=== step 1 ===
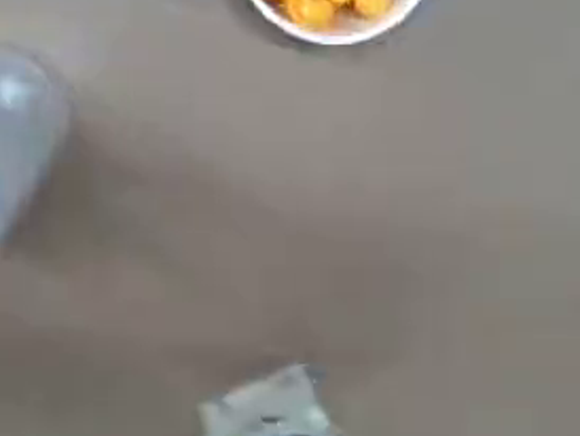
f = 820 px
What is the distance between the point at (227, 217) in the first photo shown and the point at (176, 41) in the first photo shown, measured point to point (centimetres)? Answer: approximately 12.3 centimeters
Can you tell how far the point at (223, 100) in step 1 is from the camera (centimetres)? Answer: approximately 53.4 centimeters
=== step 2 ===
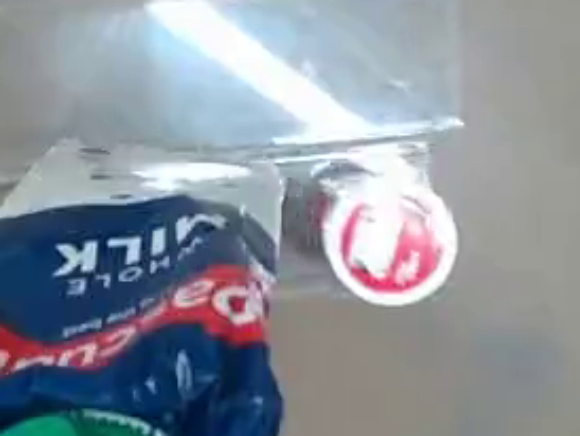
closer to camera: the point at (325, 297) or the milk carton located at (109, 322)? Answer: the milk carton located at (109, 322)
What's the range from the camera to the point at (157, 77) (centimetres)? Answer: approximately 45.0 centimeters
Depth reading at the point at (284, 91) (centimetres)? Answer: approximately 45.7 centimeters
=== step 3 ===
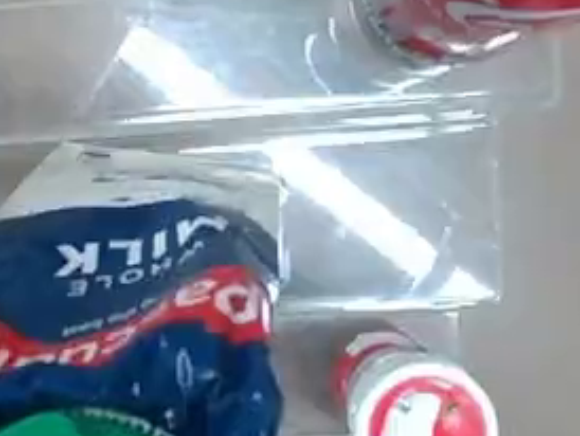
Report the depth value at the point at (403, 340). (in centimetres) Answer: approximately 38.8 centimeters
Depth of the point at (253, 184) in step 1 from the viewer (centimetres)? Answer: approximately 55.3 centimeters
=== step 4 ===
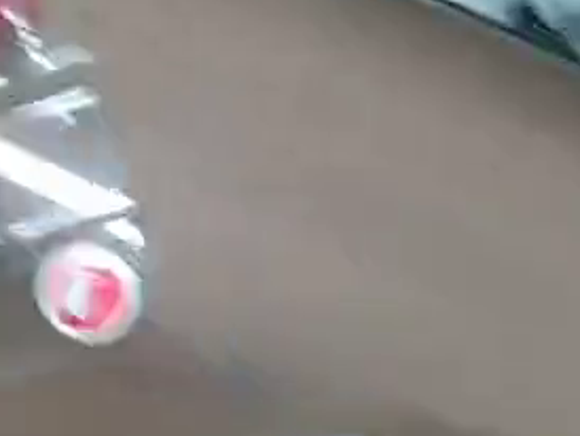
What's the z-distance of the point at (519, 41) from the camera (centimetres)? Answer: approximately 64.0 centimeters
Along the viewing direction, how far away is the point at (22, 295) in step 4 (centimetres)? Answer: approximately 56.2 centimeters
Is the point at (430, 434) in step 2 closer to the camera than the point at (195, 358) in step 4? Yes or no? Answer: yes
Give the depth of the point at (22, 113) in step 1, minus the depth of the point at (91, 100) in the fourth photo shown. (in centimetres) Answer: -16.3 centimeters
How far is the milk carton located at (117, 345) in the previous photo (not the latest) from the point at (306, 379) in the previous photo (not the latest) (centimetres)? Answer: approximately 33.9 centimeters
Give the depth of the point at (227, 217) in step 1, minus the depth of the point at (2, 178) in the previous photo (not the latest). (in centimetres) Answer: 15.1 centimeters
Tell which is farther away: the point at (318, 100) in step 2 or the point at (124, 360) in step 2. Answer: the point at (318, 100) in step 2
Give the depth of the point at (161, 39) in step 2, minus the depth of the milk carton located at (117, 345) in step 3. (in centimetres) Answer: 34.5 centimeters
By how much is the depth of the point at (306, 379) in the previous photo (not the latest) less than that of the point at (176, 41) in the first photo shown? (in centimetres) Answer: 8.6 centimeters
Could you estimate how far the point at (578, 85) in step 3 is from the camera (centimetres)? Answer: approximately 43.3 centimeters
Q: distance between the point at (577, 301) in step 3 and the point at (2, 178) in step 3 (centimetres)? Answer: approximately 30.1 centimeters
